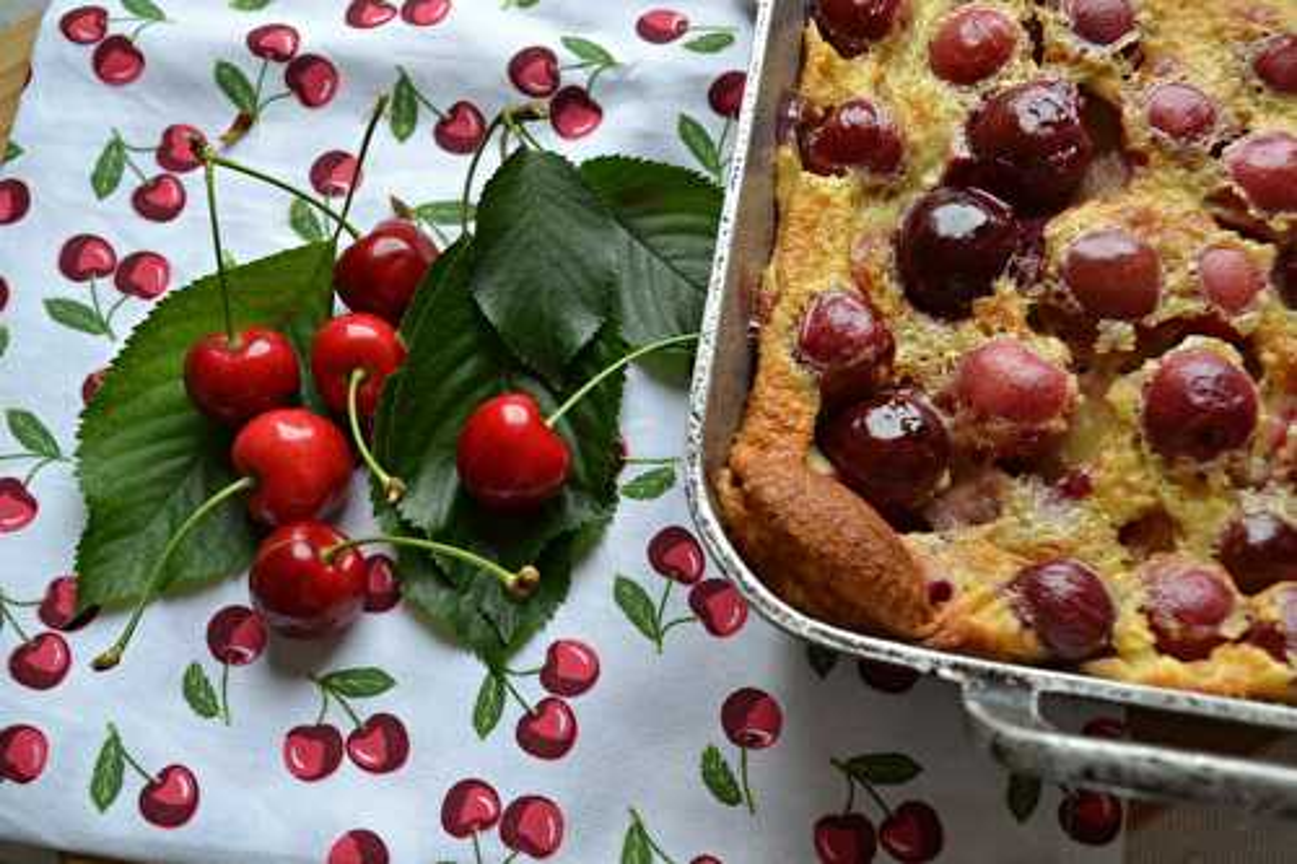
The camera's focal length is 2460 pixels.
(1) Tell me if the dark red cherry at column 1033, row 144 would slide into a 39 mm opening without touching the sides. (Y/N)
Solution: Y
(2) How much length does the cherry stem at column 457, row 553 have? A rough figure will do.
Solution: 38 mm
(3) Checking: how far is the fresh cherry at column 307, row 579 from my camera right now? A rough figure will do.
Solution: 459 mm
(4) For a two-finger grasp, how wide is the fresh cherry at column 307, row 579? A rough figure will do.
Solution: 22 mm
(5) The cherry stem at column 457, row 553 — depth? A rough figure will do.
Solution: 457 mm
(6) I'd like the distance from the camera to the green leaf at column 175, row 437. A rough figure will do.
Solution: 487 mm
